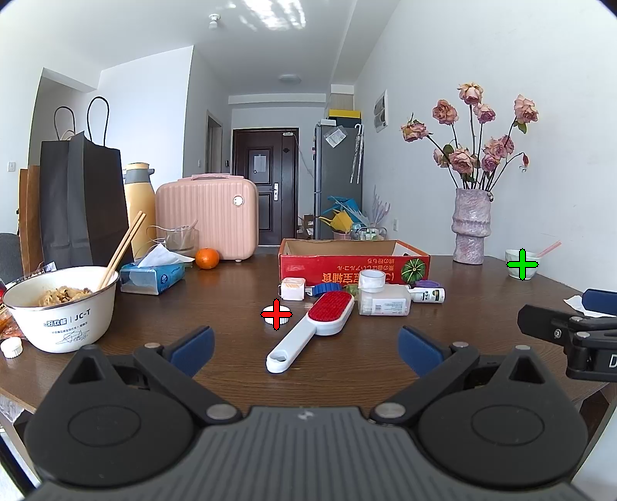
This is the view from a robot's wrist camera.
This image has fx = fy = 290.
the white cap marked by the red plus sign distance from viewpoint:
43.0 cm
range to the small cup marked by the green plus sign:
62.5 cm
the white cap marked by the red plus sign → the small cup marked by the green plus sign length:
66.5 cm
